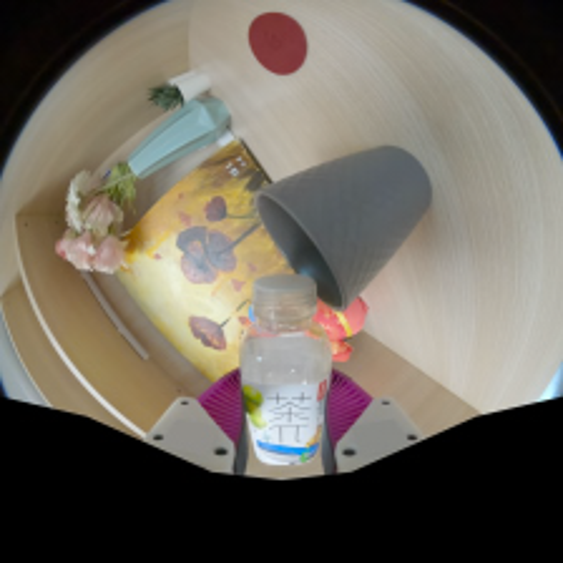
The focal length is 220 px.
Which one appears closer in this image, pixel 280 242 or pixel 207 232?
pixel 280 242

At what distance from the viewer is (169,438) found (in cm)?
6.1

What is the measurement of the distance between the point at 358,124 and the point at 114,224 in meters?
0.422

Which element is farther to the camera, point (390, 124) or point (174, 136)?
point (174, 136)

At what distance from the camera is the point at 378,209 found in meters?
0.099

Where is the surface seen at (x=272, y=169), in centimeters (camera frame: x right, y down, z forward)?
(-1.7, -19.6, 35.3)

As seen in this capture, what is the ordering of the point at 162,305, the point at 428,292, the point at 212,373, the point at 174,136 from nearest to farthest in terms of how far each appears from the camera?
the point at 428,292
the point at 174,136
the point at 162,305
the point at 212,373

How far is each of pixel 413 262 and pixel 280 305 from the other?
0.550ft

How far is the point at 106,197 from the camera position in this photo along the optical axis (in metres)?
0.285

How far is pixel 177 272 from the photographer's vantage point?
0.418 m

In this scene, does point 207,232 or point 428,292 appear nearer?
point 428,292

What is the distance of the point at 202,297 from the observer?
442mm

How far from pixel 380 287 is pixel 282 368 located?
0.247 meters

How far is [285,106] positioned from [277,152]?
0.102m

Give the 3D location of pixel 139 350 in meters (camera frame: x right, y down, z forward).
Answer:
(-0.364, 0.178, 0.452)

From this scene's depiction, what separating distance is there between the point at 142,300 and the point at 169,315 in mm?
78

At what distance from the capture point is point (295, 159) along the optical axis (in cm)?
26.6

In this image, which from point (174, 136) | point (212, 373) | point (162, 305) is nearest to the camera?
point (174, 136)

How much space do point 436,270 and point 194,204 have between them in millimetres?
399

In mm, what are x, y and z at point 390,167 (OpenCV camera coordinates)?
(66, -69, 108)

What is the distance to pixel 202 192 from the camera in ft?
1.225

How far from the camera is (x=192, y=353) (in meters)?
0.489

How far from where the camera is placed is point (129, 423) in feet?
0.868
